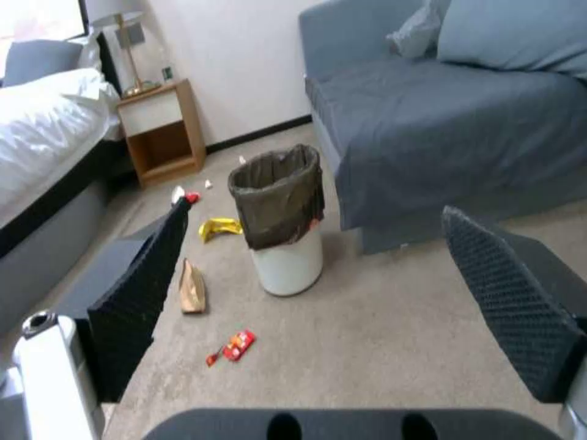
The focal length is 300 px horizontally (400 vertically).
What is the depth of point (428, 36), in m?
1.217
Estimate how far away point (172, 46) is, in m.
1.896
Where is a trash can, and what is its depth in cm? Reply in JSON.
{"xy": [276, 190], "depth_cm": 69.2}
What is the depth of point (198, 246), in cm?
116.6
